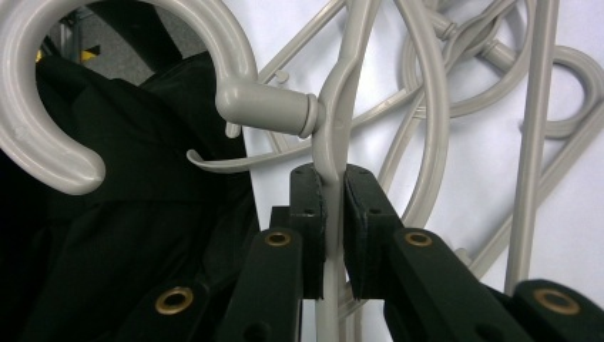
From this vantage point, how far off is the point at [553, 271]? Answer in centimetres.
18.3 centimetres
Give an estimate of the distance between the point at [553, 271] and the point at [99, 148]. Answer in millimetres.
346 millimetres
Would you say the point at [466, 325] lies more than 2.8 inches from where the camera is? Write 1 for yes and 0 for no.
0
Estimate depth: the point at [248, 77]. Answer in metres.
0.084 metres
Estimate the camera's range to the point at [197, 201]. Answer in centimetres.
31.8 centimetres
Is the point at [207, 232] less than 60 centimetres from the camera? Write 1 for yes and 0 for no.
1
